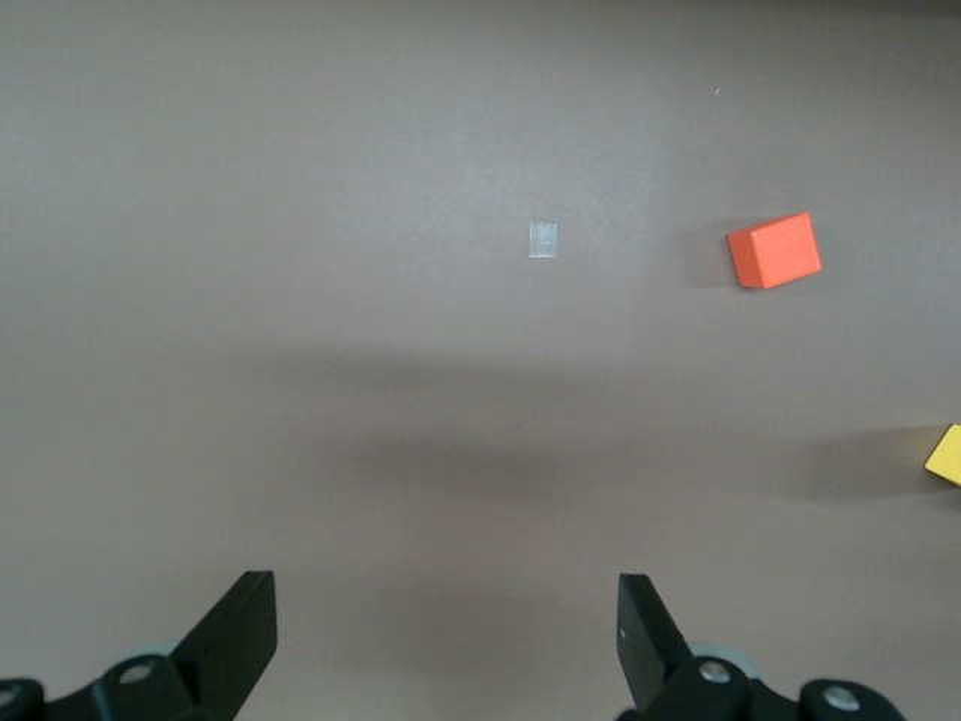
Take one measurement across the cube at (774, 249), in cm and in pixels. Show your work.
Actual size ≈ 5.1 cm
Edge pixels: (766, 220), (783, 281)
Size in pixels = √((783 − 766)² + (281 − 220)²) = 63 px
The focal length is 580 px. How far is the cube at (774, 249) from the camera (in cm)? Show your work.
Depth = focal length × actual size / size in pixels = 580 × 5.1 / 63 = 47.0 cm
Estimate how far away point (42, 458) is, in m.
0.545
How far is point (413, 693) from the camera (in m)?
0.593
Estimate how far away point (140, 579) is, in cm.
56.7
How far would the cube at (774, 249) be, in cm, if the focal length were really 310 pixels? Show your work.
Depth = focal length × actual size / size in pixels = 310 × 5.1 / 63 = 25.1 cm
